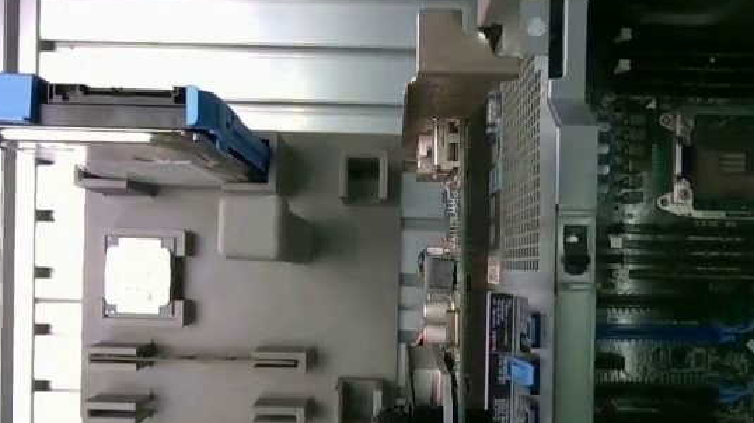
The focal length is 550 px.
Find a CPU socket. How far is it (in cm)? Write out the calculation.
Position in the image: (733, 156)
Opposite edges: (728, 217), (730, 110)
Apparent size = √((730 - 728)² + (217 - 110)²) = 107 px
Physical size ≈ 7.2 cm
Distance = focal length · physical size / apparent size = 550 · 7.2 / 107 = 37.0 cm
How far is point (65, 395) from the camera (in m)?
0.388
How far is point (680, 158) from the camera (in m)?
0.370
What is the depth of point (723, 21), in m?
0.367
